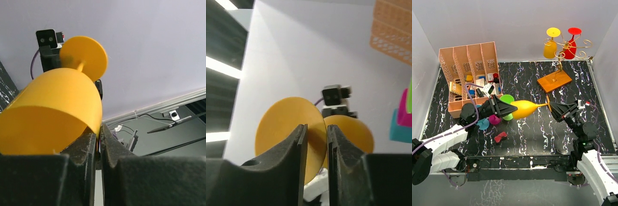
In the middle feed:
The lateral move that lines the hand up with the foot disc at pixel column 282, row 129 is 2.8 centimetres left.
